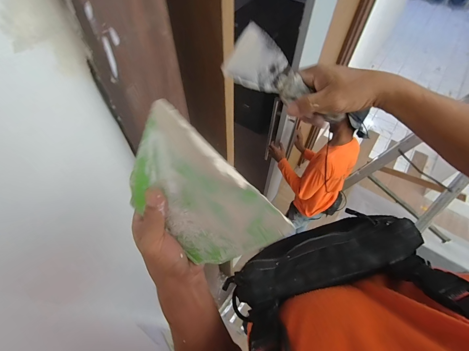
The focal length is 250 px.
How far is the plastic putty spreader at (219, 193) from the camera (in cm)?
26.2
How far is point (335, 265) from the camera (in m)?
0.30
